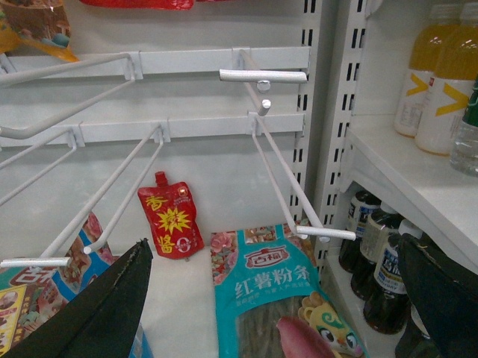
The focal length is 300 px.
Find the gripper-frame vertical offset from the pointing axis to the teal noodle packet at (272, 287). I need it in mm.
Looks like 297 mm down.

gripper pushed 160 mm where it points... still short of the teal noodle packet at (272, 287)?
Yes.

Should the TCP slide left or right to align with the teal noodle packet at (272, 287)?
Right, I think.

